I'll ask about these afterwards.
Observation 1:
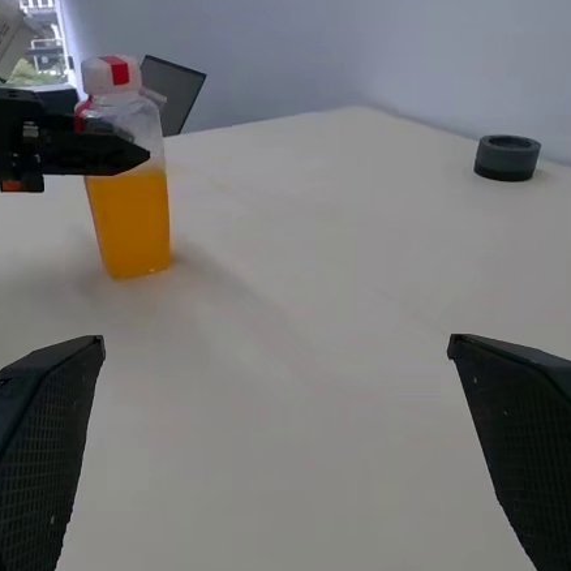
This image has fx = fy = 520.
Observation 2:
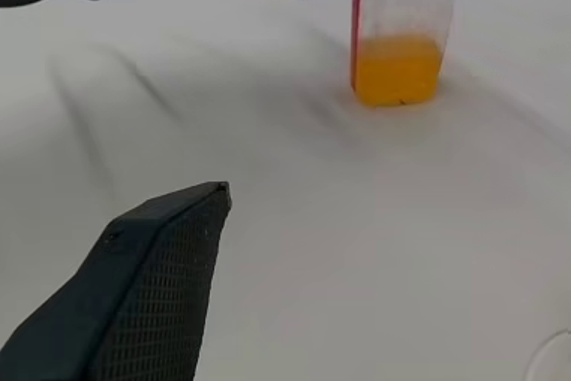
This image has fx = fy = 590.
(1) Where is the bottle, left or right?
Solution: right
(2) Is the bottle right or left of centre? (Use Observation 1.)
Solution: left
